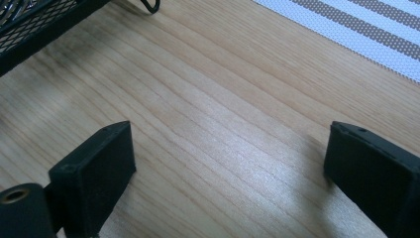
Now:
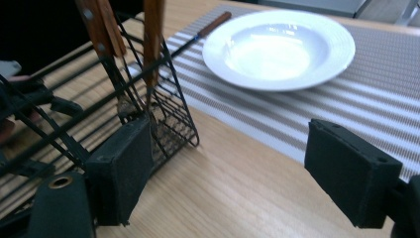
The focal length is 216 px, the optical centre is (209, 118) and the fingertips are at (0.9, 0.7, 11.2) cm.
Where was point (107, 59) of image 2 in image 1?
out of view
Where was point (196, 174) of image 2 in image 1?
[153, 57]
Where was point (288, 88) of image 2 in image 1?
out of view
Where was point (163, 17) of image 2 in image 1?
out of view
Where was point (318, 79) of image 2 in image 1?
out of view
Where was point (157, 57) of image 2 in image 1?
out of view
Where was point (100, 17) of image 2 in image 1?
out of view
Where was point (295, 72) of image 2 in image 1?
out of view
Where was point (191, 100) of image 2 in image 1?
out of view
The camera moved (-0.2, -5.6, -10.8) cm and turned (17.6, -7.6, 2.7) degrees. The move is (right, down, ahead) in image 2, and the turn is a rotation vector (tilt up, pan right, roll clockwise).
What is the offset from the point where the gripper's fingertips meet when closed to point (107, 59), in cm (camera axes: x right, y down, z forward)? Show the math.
In image 1: out of view, so can't triangulate
Estimated depth ≈ 19.9 cm
Right of the camera = (x - centre x) × depth / focal length = (107 - 209) × 19.9 / 216 = -9.4 cm
Down from the camera = (y - centre y) × depth / focal length = (59 - 118) × 19.9 / 216 = -5.4 cm
Offset = (right, down, depth) - fingertips = (-9.4, -5.4, 19.9) - (0.9, 0.7, 11.2) = (-10.3, -6.1, 8.7) cm
Is that point where the fingertips would close? no
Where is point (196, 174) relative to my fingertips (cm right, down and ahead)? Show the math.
In image 1: (153, 57)
Lens distortion: small
With the camera's turn undone = (153, 57) rotated by (-17.6, 7.6, -2.7) degrees = (183, 127)
Parallax in y = 127 - 174 = -47 px
Pixels from centre = 127 - 118 = 9 px
Depth = (focal length × move down - pixels from centre × move ahead) / parallax = (216 × (-5.6) - 9 × (-10.8)) / (-47) = (-1209.6 - (-97.2)) / (-47) = -1112.4 / (-47) = 23.7 cm
Right of the camera = (x - centre x) × depth / focal length = (196 - 209) × 23.7 / 216 = -1.4 cm
Down from the camera = (y - centre y) × depth / focal length = (174 - 118) × 23.7 / 216 = 6.1 cm
Offset = (right, down, depth) - fingertips = (-1.4, 6.1, 23.7) - (0.9, 0.7, 11.2) = (-2.3, 5.4, 12.5) cm
Is that point where the fingertips would close? no
